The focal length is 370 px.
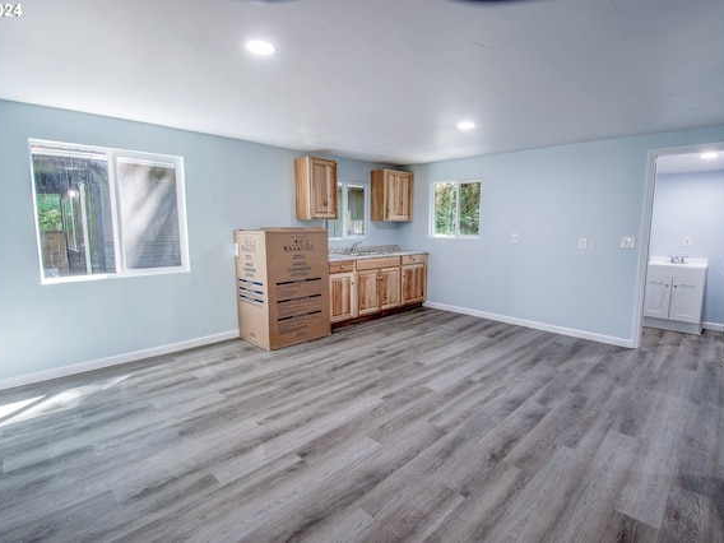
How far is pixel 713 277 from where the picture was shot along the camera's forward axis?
485 cm

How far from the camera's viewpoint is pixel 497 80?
2.43 metres

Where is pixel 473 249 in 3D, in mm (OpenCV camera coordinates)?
(1678, -333, 5422)

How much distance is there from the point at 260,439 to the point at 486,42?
106 inches

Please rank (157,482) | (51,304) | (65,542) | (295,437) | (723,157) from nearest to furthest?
(65,542)
(157,482)
(295,437)
(51,304)
(723,157)

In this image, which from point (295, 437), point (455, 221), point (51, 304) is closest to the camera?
point (295, 437)

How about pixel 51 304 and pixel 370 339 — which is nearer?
pixel 51 304

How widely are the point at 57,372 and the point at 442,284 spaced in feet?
15.8

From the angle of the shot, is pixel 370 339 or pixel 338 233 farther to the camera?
pixel 338 233

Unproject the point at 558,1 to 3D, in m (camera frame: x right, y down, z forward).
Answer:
(0.84, -1.14, 1.52)

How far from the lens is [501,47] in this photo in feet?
6.42

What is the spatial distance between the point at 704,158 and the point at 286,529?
5.48 m

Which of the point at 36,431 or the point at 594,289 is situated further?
the point at 594,289

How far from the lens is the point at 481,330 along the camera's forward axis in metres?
4.73

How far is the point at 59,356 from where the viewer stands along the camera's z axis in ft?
11.0

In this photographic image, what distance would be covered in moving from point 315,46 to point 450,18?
732 millimetres

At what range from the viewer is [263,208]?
4.63 m

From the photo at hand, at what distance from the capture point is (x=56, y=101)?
3.01 meters

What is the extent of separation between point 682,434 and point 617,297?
2.04 metres

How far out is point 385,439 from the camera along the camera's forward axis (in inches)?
94.0

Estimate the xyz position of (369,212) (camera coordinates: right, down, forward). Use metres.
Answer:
(0.12, -0.97, 5.97)

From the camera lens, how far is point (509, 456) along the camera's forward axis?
2199mm

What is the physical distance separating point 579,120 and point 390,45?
2.28 meters
